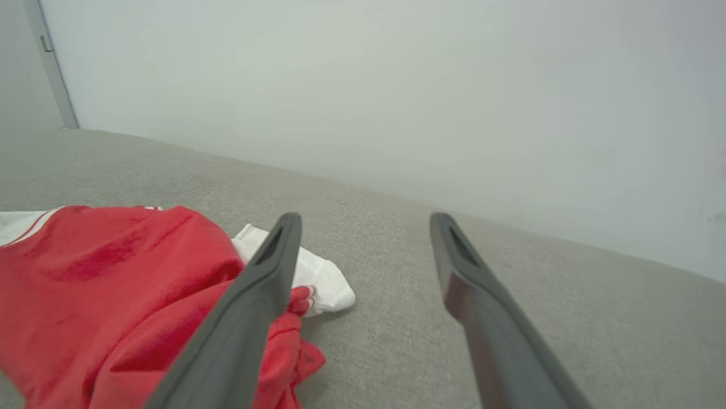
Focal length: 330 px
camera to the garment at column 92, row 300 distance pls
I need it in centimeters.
20.3
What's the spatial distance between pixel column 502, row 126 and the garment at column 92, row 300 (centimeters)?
53.6
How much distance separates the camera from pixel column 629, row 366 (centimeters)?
22.8
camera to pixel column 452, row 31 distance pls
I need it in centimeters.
47.5
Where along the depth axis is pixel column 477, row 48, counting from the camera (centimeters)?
47.4
